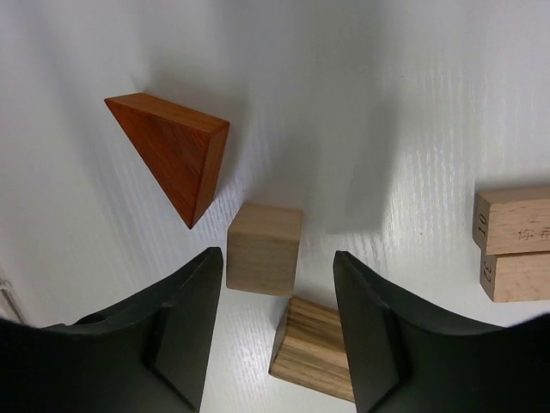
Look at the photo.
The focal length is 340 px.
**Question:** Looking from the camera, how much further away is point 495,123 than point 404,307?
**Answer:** 0.053 m.

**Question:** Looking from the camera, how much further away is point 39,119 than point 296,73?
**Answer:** 0.021 m.

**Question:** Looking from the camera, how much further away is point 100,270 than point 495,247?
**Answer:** 0.048 m.

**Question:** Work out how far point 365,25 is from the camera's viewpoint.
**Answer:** 0.128 m.

